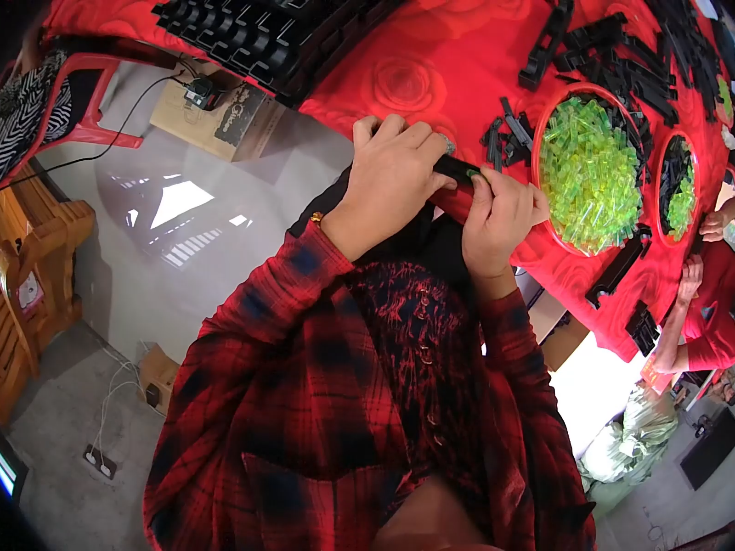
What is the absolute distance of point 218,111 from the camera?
21.08 inches

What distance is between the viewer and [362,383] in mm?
196

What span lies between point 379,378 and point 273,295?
5.30 inches

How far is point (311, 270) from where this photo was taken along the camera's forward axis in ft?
0.873

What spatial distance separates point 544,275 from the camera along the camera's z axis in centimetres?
38.3

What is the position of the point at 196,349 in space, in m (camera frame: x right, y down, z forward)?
(-0.174, 0.074, 0.242)

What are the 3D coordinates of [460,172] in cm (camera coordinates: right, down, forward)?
(10.8, -12.1, 30.3)

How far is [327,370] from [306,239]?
0.126m

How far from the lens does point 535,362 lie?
0.315 m

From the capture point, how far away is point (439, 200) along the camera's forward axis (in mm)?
351

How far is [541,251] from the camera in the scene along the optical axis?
0.356m

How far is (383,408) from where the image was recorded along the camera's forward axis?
18.3cm

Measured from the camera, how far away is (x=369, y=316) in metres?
0.301

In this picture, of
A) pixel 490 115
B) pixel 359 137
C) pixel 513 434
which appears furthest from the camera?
pixel 490 115

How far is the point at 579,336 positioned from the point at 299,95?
124.3 centimetres

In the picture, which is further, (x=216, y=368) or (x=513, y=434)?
(x=216, y=368)

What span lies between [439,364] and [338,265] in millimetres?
136

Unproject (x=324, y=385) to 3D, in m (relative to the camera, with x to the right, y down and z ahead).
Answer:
(-0.030, 0.076, 0.184)

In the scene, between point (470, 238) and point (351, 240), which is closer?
point (351, 240)

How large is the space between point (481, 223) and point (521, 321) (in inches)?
5.59

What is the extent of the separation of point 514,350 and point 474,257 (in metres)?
0.136

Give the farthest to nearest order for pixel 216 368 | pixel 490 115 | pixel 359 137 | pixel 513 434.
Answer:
pixel 490 115
pixel 359 137
pixel 216 368
pixel 513 434
